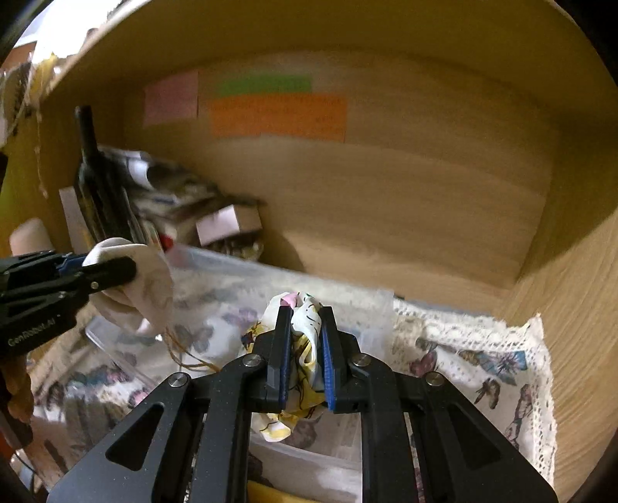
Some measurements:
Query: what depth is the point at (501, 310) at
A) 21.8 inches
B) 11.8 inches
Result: B
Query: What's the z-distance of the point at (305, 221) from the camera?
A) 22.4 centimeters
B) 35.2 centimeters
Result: B
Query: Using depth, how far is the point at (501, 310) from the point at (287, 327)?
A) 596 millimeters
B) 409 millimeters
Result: B
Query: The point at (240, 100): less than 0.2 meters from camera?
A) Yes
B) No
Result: B
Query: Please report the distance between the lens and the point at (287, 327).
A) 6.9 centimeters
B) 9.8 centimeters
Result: B
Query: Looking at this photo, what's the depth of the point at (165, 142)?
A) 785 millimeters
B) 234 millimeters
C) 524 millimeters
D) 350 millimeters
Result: D
